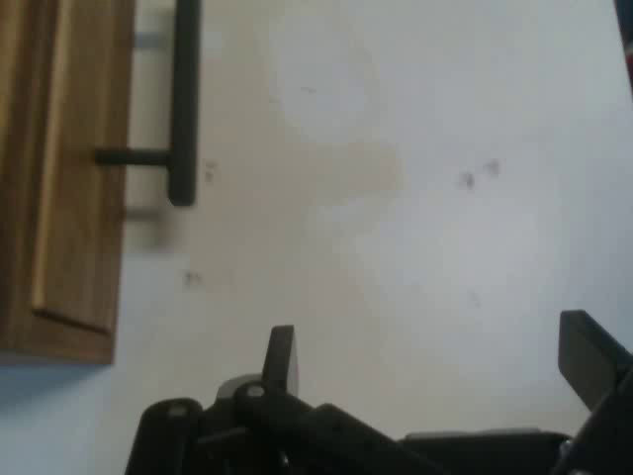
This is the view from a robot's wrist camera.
Is point (94, 259) more distant from the camera than 70 centimetres? Answer yes or no.
Answer:
No.
Is point (489, 281) more distant from the camera than 60 centimetres? Answer yes or no.
Answer:
No.
Is point (560, 137) more distant from the camera than 65 centimetres? Answer yes or no.
Answer:
No.
Is point (129, 439) more distant from the camera than 58 centimetres? Answer yes or no.
Answer:
No.
